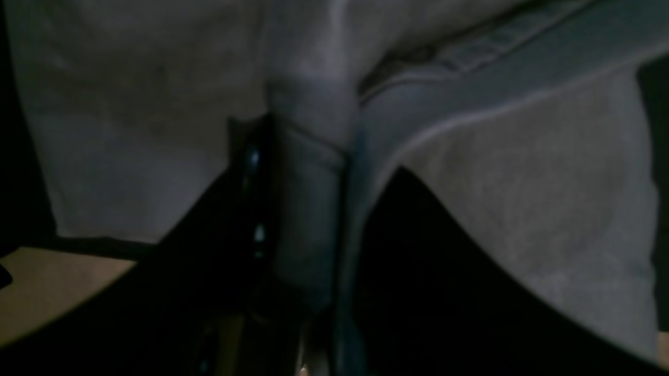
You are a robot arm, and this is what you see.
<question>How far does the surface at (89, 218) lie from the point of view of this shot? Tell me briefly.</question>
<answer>About 169 millimeters from the camera.</answer>
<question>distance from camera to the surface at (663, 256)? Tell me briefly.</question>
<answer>I'd say 188 millimeters.</answer>
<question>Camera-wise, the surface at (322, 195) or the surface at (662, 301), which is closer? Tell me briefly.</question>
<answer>The surface at (322, 195), I think.</answer>
